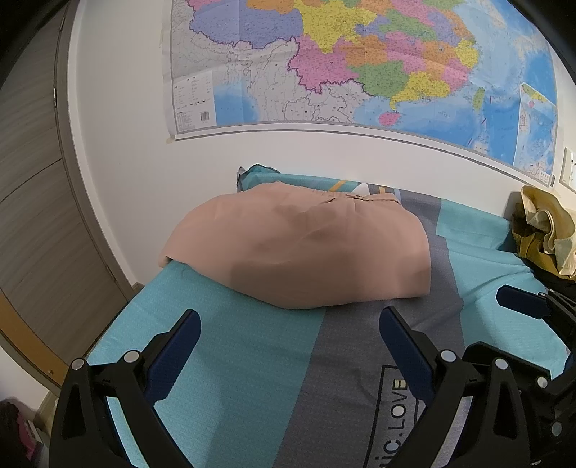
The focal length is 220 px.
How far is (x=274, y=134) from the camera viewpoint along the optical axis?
415 millimetres

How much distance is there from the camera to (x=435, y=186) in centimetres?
35.9

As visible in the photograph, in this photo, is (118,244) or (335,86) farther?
(118,244)

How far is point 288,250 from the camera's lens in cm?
23.9

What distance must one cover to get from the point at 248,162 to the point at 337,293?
1.245 feet

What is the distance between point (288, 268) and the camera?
0.724ft

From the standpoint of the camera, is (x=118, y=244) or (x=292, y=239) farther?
(x=118, y=244)

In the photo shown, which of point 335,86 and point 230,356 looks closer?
point 230,356

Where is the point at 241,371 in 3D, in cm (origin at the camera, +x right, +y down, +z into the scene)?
(-4.0, 11.0, 16.7)

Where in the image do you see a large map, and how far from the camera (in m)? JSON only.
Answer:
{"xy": [360, 64], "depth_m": 0.267}

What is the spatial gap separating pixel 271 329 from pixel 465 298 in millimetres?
227

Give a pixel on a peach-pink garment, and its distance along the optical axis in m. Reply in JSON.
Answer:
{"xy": [298, 245], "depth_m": 0.239}

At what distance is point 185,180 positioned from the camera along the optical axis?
564 millimetres

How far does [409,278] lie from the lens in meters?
0.21

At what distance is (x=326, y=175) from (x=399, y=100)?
217 mm

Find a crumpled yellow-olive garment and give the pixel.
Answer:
(543,234)

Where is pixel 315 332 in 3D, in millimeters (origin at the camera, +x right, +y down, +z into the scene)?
(26, 84, 197)

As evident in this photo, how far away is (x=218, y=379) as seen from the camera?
15.9cm

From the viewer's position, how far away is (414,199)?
37.3 centimetres

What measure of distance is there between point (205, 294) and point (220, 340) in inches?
2.62
